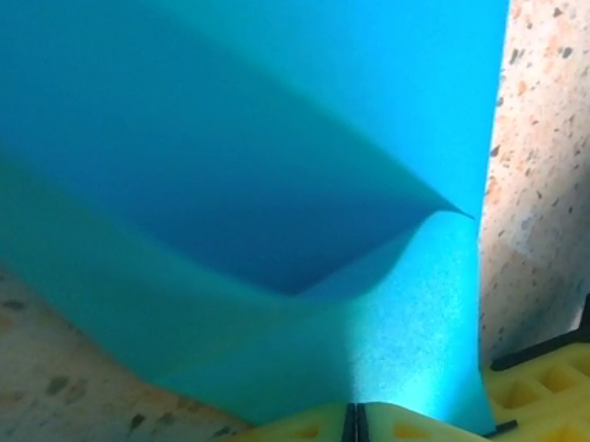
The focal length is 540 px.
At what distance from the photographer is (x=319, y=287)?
7.8cm

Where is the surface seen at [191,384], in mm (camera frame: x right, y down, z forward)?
(-12, 20, 67)

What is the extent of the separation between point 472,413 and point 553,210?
55mm

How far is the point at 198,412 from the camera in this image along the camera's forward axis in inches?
2.79

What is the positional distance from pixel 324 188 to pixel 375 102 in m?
0.013

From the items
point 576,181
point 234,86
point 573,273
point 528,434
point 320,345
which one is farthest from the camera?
point 573,273

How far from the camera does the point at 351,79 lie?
0.068m

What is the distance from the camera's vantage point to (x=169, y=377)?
0.064 m

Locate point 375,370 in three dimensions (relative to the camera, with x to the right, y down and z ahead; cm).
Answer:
(1.4, 2.6, 9.2)

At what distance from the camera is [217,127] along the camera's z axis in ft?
0.192

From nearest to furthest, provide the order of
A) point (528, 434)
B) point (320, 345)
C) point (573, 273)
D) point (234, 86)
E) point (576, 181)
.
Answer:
1. point (234, 86)
2. point (320, 345)
3. point (528, 434)
4. point (576, 181)
5. point (573, 273)

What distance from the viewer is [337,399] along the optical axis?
0.294 feet

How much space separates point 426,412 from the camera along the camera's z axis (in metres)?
0.106

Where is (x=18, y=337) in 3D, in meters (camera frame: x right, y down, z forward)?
(-0.025, 0.010, 0.051)

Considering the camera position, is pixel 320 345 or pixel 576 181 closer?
pixel 320 345

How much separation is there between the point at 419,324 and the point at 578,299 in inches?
4.59

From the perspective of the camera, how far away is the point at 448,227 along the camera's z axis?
93 mm

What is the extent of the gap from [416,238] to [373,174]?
0.058 feet

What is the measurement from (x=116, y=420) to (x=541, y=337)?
0.487ft

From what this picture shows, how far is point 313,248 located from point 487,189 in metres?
0.045

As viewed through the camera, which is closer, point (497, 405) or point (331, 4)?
point (331, 4)

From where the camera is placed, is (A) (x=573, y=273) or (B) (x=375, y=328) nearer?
(B) (x=375, y=328)

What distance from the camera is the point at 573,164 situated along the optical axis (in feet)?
0.420
